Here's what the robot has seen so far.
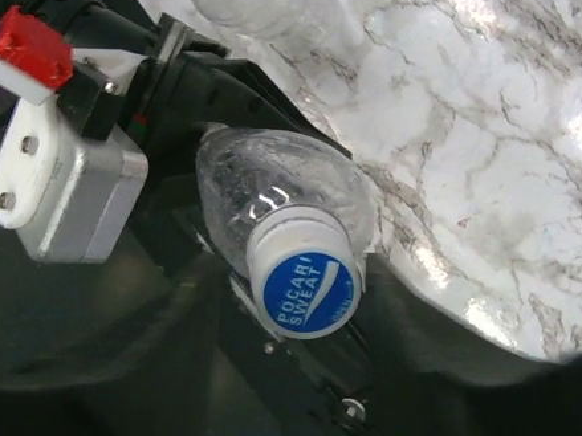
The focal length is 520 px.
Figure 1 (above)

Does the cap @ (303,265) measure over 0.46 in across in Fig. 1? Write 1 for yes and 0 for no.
1
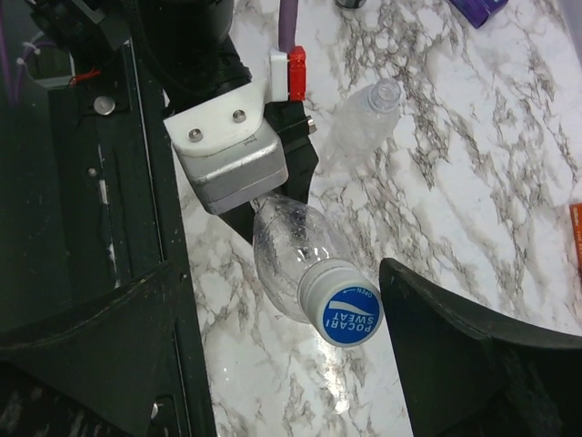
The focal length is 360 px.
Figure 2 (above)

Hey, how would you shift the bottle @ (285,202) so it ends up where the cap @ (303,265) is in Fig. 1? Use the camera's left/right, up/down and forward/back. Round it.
0 in to the right, 1 in down, 1 in back.
